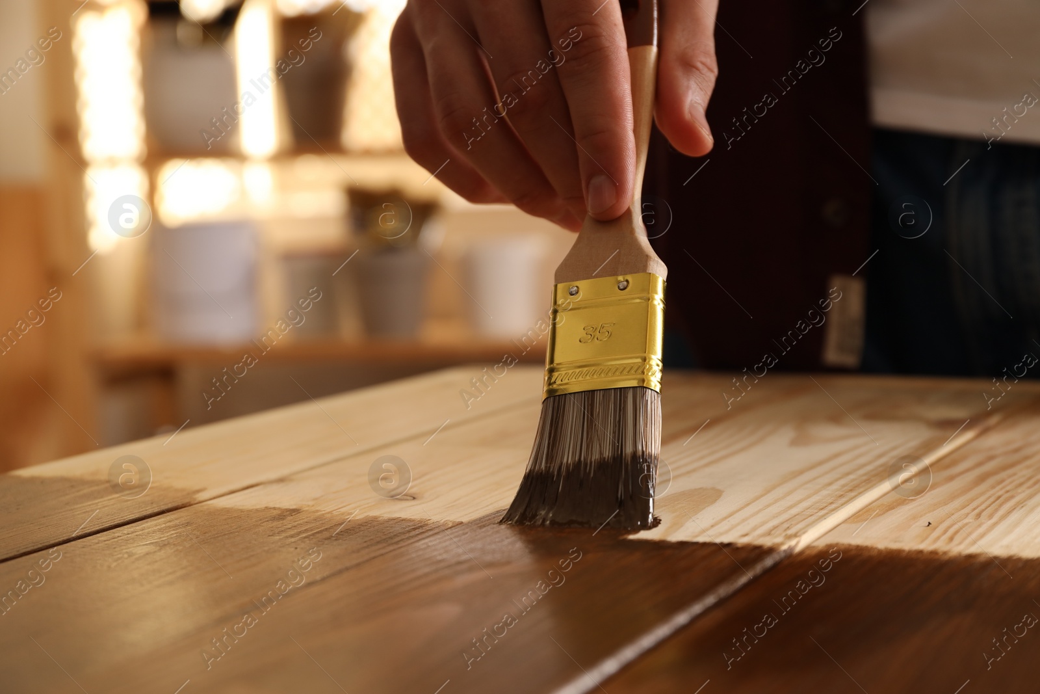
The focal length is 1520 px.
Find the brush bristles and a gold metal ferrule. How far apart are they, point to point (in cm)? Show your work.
Brush bristles: pixel (592, 461), depth ≈ 45.5 cm
Gold metal ferrule: pixel (606, 334), depth ≈ 46.3 cm
Gap in the image plane ≈ 3.8 cm
Depth gap = 46.3 - 45.5 = 0.8 cm
Straight-line distance = sqrt(gap in the image plane^2 + depth gap^2) = sqrt(3.8^2 + 0.8^2) = 3.9 cm
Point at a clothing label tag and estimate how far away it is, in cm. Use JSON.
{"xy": [845, 322], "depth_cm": 68.2}
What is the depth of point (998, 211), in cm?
63.6
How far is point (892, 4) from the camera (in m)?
0.653
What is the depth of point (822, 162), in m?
0.665
